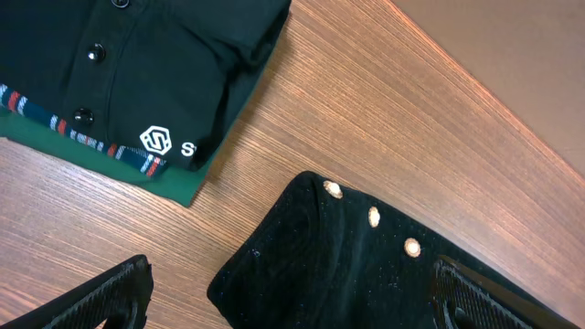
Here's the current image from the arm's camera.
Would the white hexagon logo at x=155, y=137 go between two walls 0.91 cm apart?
no
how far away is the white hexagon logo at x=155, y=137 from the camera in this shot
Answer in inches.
around 8.5 in
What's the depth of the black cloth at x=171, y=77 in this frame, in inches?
around 8.6 in
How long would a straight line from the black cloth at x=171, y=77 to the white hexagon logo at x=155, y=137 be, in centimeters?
around 4.6 cm
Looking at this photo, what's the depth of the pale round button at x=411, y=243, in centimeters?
around 37.0 cm
